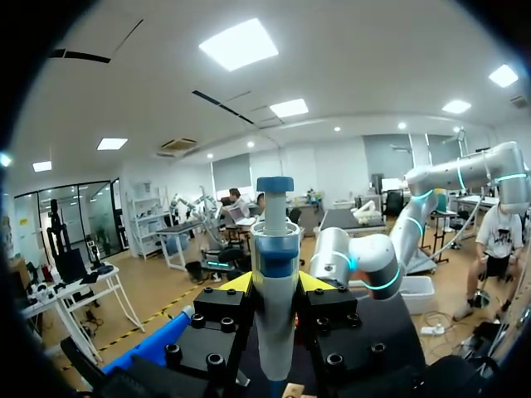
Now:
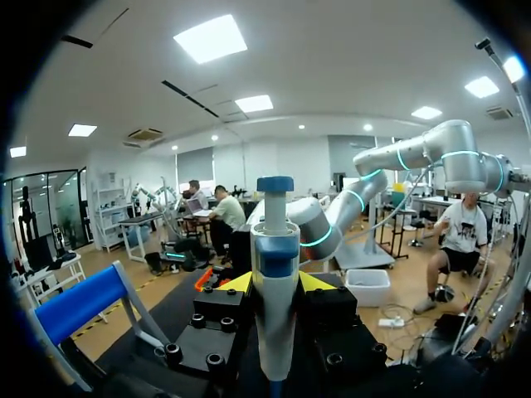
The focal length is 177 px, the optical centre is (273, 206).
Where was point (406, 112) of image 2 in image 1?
[436, 107]
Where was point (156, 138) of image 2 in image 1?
[190, 148]
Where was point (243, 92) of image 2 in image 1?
[277, 97]
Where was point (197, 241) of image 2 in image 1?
[241, 250]
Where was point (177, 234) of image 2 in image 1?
[219, 242]
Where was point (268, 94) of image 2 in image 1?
[302, 97]
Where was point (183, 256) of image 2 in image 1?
[226, 265]
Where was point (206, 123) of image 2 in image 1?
[240, 131]
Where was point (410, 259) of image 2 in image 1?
[450, 263]
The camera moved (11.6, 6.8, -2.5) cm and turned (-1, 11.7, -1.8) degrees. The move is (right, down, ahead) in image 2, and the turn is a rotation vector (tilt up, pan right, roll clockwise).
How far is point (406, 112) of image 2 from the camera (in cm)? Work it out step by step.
Same point in image 1: (436, 107)
Lens distortion: too large to triangulate
Depth ~ 260.2 cm
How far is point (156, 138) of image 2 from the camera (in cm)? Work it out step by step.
Same point in image 1: (190, 148)
Lens distortion: too large to triangulate
Depth ~ 360.6 cm
